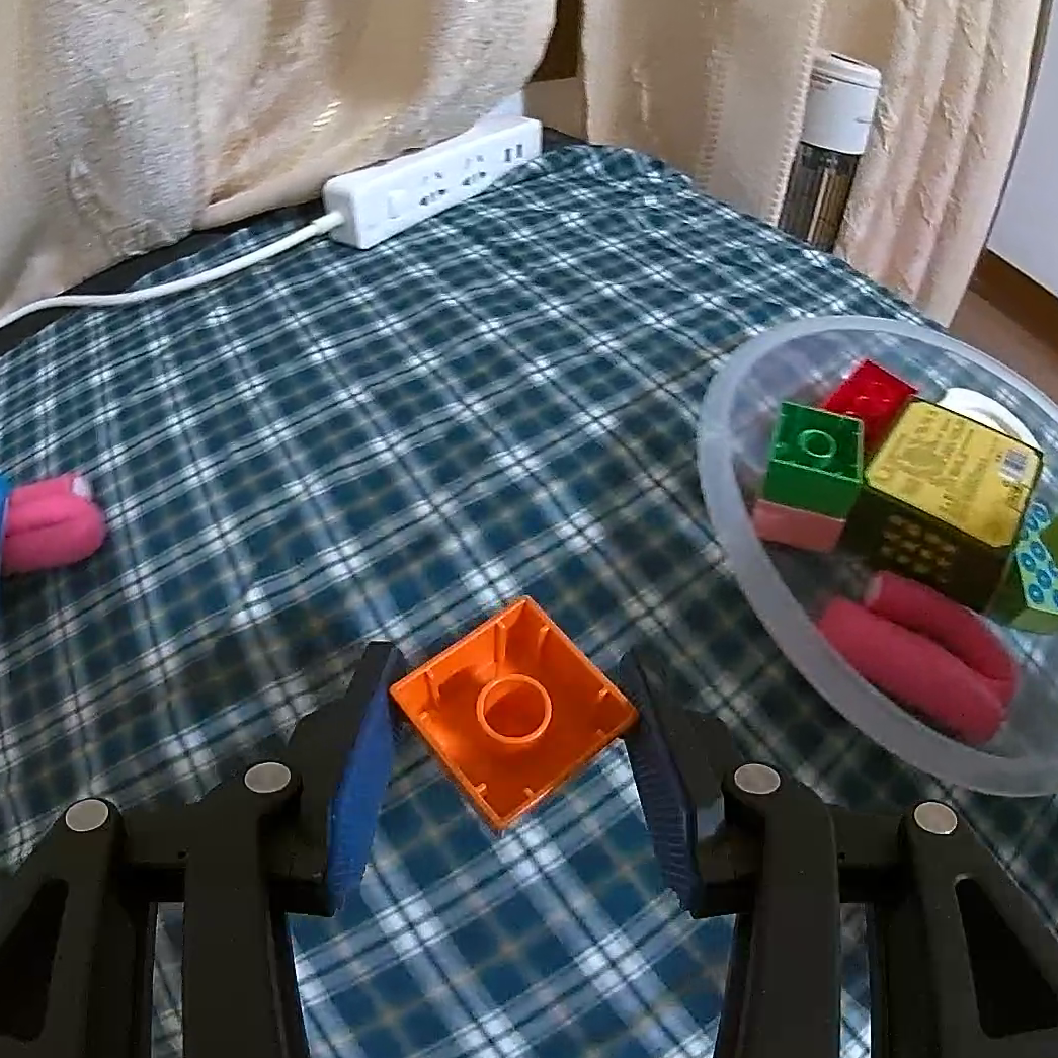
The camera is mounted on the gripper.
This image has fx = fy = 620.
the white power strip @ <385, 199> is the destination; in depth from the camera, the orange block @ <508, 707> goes farther
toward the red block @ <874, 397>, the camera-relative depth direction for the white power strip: closer
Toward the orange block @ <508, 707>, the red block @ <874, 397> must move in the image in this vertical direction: down.
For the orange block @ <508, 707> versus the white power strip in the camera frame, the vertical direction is down.
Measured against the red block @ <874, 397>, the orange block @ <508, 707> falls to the left in the image.
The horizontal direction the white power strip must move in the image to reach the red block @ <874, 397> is right.
